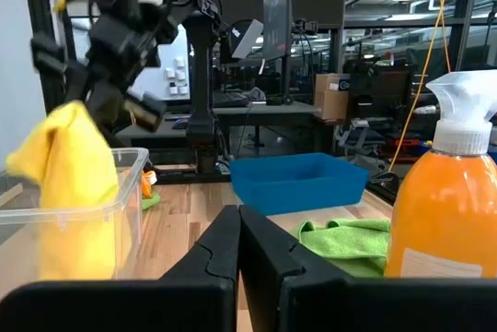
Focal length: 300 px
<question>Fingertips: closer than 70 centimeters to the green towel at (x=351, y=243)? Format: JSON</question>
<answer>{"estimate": true}</answer>
